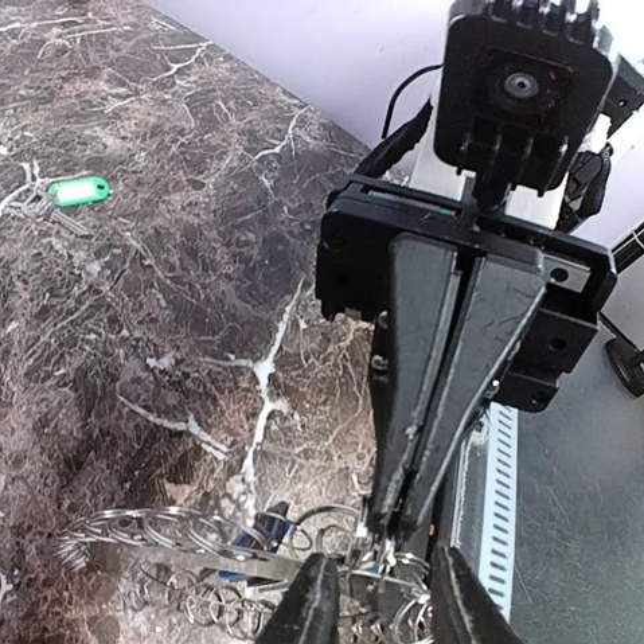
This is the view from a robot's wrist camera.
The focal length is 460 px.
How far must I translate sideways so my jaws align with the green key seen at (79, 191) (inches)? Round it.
Left by 9 in

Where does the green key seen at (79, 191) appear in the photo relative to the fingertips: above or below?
Above

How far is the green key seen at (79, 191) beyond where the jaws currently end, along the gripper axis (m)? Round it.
Approximately 0.23 m

